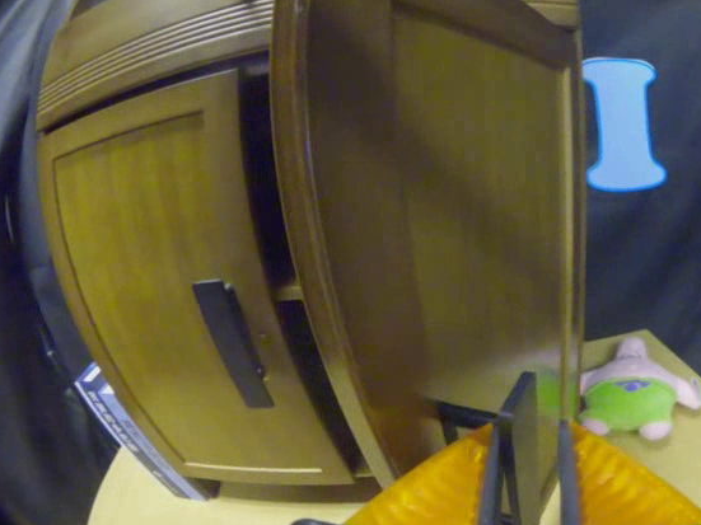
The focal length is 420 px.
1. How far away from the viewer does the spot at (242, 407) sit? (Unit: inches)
16 inches.
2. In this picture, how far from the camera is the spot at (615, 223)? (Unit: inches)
27 inches.
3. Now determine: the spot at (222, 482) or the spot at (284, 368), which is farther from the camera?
The spot at (222, 482).
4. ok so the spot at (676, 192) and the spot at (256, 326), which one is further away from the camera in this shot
The spot at (676, 192).
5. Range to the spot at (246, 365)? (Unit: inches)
14 inches.
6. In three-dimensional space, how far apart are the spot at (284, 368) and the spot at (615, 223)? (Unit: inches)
28 inches.
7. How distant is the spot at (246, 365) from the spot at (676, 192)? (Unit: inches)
34 inches.
